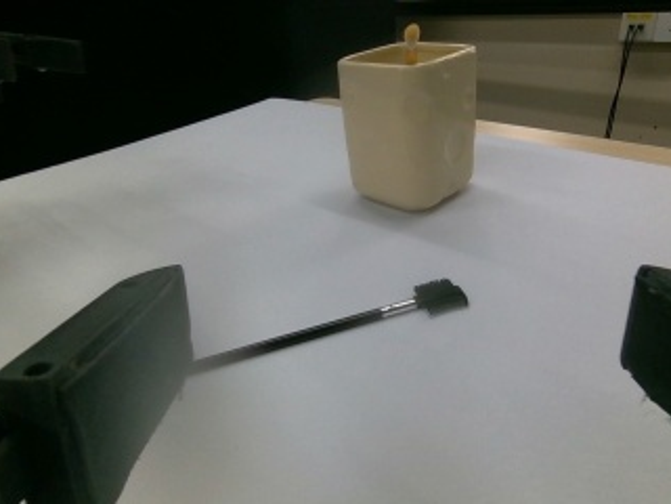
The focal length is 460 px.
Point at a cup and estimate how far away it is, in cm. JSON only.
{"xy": [409, 101], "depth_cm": 30.3}
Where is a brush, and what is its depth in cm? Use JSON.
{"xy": [441, 297], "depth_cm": 26.3}
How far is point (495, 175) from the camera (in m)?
0.402
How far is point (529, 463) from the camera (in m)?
0.175
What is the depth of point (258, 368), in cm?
23.2
